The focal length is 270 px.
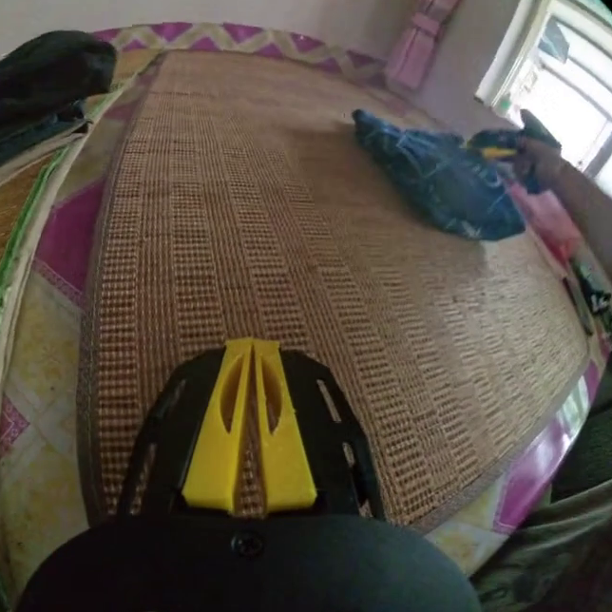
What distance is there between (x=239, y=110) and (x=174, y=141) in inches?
7.79

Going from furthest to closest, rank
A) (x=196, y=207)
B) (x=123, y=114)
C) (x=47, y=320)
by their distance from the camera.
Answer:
1. (x=123, y=114)
2. (x=196, y=207)
3. (x=47, y=320)

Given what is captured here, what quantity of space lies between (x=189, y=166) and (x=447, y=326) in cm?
33.8

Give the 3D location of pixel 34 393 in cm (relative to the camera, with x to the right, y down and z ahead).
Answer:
(-19.3, 5.8, 11.9)

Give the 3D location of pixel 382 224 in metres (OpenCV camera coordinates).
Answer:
(0.094, -0.099, 0.318)

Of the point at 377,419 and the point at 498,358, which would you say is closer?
the point at 377,419

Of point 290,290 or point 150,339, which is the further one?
point 290,290

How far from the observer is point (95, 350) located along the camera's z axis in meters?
0.14

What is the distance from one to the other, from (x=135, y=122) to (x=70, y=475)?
0.48m

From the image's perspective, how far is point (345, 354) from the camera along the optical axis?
206 millimetres

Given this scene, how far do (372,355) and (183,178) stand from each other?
268 mm

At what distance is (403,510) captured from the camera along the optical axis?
154 mm

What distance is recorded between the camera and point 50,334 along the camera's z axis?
145 mm

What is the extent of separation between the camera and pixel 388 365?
8.44 inches

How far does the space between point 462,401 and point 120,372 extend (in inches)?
11.28

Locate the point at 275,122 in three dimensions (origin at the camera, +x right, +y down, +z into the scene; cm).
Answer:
(-4.2, -33.8, 43.1)

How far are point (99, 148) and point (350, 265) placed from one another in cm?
37.9

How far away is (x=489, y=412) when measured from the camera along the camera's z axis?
232 millimetres

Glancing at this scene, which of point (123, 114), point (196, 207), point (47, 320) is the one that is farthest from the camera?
point (123, 114)

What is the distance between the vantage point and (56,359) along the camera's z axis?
13.8 cm

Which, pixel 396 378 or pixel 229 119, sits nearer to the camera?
pixel 396 378

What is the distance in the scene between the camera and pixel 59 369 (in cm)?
13.6

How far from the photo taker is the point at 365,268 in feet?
0.87
